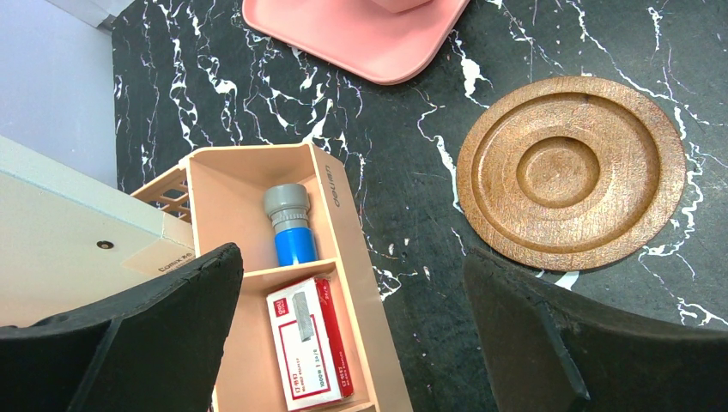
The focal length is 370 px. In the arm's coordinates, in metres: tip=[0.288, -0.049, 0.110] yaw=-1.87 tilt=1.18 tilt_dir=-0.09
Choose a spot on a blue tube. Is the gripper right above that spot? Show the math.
Blue tube: at (294, 239)
Going straight down, the gripper lands at: (424, 272)
Gap right in the picture ~ -0.081 m
Gap up in the picture ~ 0.023 m
Picture right, in the arm's axes = (cos(yaw), sin(yaw)) = (cos(-1.87), sin(-1.87)) = (-0.295, -0.956)
Picture up, in the arm's axes = (-sin(yaw), cos(yaw)) = (0.956, -0.295)
Move = gap right * picture right + gap up * picture up = -0.081 * (-0.295, -0.956) + 0.023 * (0.956, -0.295) = (0.046, 0.071) m
Goal = tip + move = (0.288, -0.049) + (0.046, 0.071) = (0.334, 0.022) m
Length of the move = sqrt(0.046**2 + 0.071**2) = 0.085 m
Lined up (within 0.02 m)? 0.085 >= 0.02, so no
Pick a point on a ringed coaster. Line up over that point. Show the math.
Ringed coaster: at (572, 158)
Going straight down, the gripper lands at: (424, 272)
Gap right in the picture ~ 0.089 m
Gap up in the picture ~ 0.058 m
Picture right, in the arm's axes = (cos(yaw), sin(yaw)) = (cos(-1.87), sin(-1.87)) = (-0.295, -0.956)
Picture up, in the arm's axes = (-sin(yaw), cos(yaw)) = (0.956, -0.295)
Move = gap right * picture right + gap up * picture up = 0.089 * (-0.295, -0.956) + 0.058 * (0.956, -0.295) = (0.029, -0.102) m
Goal = tip + move = (0.288, -0.049) + (0.029, -0.102) = (0.317, -0.151) m
Length of the move = sqrt(0.029**2 + (-0.102)**2) = 0.106 m
Lined up before the move (within 0.02 m)? 0.106 >= 0.02, so no
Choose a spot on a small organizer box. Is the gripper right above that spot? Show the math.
Small organizer box: at (208, 190)
Going straight down, the gripper lands at: (424, 272)
Gap right in the picture ~ -0.111 m
Gap up in the picture ~ 0.048 m
Picture right, in the arm's axes = (cos(yaw), sin(yaw)) = (cos(-1.87), sin(-1.87)) = (-0.295, -0.956)
Picture up, in the arm's axes = (-sin(yaw), cos(yaw)) = (0.956, -0.295)
Move = gap right * picture right + gap up * picture up = -0.111 * (-0.295, -0.956) + 0.048 * (0.956, -0.295) = (0.079, 0.092) m
Goal = tip + move = (0.288, -0.049) + (0.079, 0.092) = (0.367, 0.043) m
Length of the move = sqrt(0.079**2 + 0.092**2) = 0.121 m
Lined up (within 0.02 m)? 0.121 >= 0.02, so no
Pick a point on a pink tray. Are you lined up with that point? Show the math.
Pink tray: at (380, 43)
Going straight down, the gripper lands at: (424, 272)
Gap right in the picture ~ -0.024 m
Gap up in the picture ~ 0.174 m
Picture right, in the arm's axes = (cos(yaw), sin(yaw)) = (cos(-1.87), sin(-1.87)) = (-0.295, -0.956)
Picture up, in the arm's axes = (-sin(yaw), cos(yaw)) = (0.956, -0.295)
Move = gap right * picture right + gap up * picture up = -0.024 * (-0.295, -0.956) + 0.174 * (0.956, -0.295) = (0.173, -0.028) m
Goal = tip + move = (0.288, -0.049) + (0.173, -0.028) = (0.461, -0.077) m
Length of the move = sqrt(0.173**2 + (-0.028)**2) = 0.175 m
Lined up (within 0.02 m)? 0.175 >= 0.02, so no
